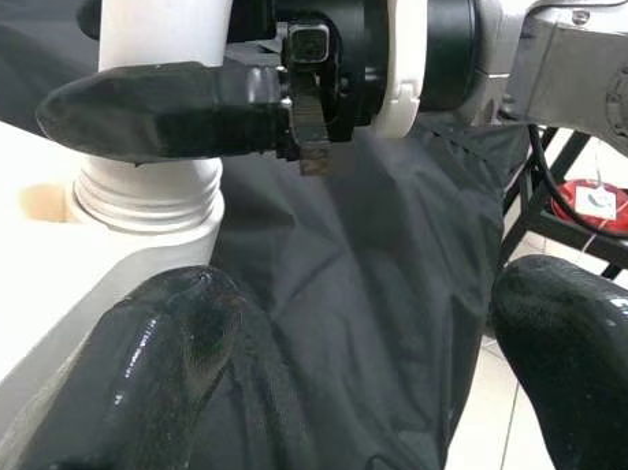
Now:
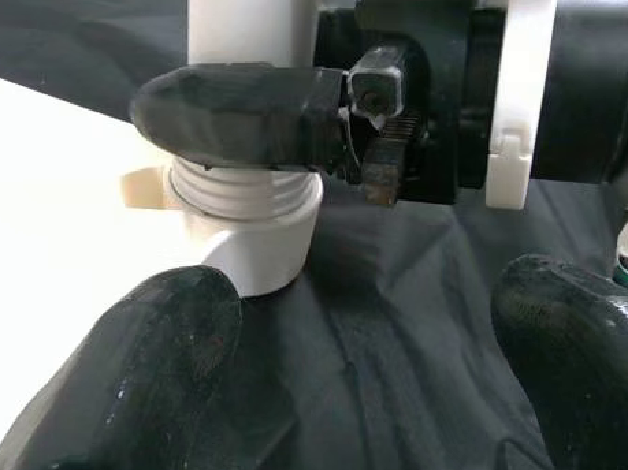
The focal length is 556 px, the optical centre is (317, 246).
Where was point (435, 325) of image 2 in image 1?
[321, 348]
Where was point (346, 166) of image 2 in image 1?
moved
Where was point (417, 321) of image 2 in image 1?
[304, 345]
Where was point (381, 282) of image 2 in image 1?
[272, 306]
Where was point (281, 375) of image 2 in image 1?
hidden
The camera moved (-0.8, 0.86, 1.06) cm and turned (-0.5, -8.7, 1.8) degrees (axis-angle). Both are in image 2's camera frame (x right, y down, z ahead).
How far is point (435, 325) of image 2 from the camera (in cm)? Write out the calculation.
In image 1: (321, 348)
Lens distortion: small
Corrected for the turn = (321, 348) rotated by (0.5, 8.7, -1.8) degrees = (409, 343)
Disparity in x = 409 - 435 = -26 px
Pixels from centre = 409 - 317 = 92 px
Depth = (focal length · move right - pixels from centre · move ahead) / disparity = (556 · (-0.8) - 92 · 1.06) / (-26) = (-444.8 - 97.52) / (-26) = -542.32 / (-26) = 20.9 cm
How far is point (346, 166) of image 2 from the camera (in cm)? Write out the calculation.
In image 1: it moved, so can't triangulate
Depth by eye ≈ 13.5 cm
